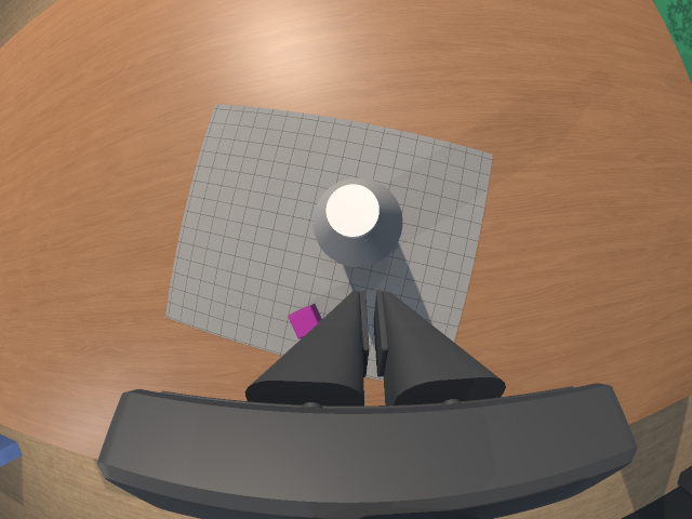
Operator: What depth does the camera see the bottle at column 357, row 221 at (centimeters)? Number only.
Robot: 19.0
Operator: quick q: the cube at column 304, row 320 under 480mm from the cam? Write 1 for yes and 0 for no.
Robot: 1
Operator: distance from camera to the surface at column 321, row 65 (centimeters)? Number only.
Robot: 38.4
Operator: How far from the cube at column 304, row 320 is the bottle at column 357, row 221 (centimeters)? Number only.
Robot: 19.4
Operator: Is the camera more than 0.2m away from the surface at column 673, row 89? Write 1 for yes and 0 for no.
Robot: 1
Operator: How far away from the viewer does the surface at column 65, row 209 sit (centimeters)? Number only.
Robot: 41.9
